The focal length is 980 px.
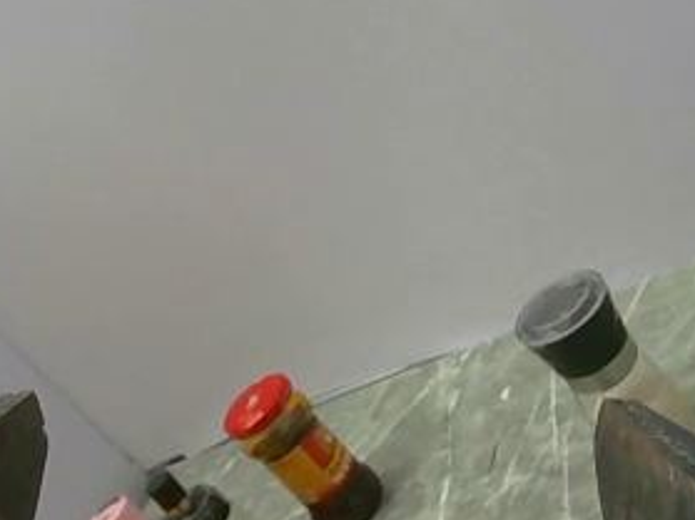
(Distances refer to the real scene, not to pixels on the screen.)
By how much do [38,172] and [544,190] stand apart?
1.610ft

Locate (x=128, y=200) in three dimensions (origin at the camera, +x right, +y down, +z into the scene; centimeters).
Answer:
(-21.2, -5.7, 95.2)

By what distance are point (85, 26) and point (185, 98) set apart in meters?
0.10

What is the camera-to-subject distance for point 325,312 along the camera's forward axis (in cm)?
96.5

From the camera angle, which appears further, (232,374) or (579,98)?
(232,374)

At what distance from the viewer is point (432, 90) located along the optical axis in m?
0.78

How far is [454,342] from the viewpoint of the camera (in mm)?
935

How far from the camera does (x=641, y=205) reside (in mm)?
788

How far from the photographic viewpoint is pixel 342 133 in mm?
834

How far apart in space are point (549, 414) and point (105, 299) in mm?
515

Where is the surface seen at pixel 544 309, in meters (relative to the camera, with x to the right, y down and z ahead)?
(0.122, 0.031, 0.610)

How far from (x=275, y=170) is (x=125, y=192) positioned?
16.5 centimetres

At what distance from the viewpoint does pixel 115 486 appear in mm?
1161

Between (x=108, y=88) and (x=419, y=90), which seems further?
(x=108, y=88)

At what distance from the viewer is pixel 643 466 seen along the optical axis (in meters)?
0.12

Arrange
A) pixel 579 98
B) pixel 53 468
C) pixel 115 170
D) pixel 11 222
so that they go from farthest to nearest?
pixel 53 468, pixel 11 222, pixel 115 170, pixel 579 98

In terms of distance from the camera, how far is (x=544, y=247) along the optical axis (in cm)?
84.0

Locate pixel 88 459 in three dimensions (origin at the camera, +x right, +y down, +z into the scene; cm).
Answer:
(-30.5, 23.5, 114.7)

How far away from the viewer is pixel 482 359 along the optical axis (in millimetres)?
881

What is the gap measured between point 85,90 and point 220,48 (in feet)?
0.49

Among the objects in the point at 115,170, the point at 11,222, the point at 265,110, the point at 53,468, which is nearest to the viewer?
the point at 265,110

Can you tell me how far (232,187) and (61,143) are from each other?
0.17 m

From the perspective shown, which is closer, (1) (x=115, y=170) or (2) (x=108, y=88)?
(2) (x=108, y=88)
